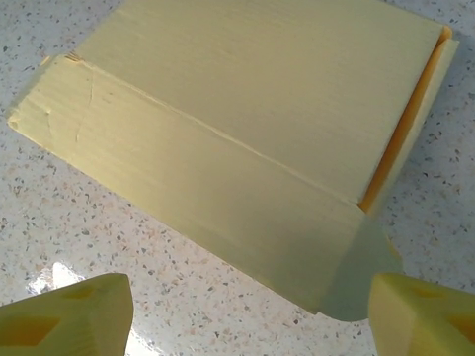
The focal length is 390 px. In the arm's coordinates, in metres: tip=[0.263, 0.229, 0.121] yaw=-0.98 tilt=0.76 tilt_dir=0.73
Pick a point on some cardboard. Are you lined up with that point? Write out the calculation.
Cardboard: pixel (250, 99)
Going straight down, the gripper lands at: (267, 282)
Offset right in the picture ≈ -0.006 m
Offset up in the picture ≈ 0.073 m
Picture right, in the arm's axes = (cos(yaw), sin(yaw)) = (cos(-0.98), sin(-0.98)) = (0.557, -0.830)
Picture up, in the arm's axes = (-sin(yaw), cos(yaw)) = (0.830, 0.557)
Move = offset right × picture right + offset up × picture up = -0.006 × (0.557, -0.830) + 0.073 × (0.830, 0.557) = (0.057, 0.046) m
New position = tip + move = (0.263, 0.229) + (0.057, 0.046) = (0.320, 0.275) m
Distance to move = √(0.057² + 0.046²) = 0.073 m
Lined up (within 0.02 m)? 0.073 ≥ 0.02, so no
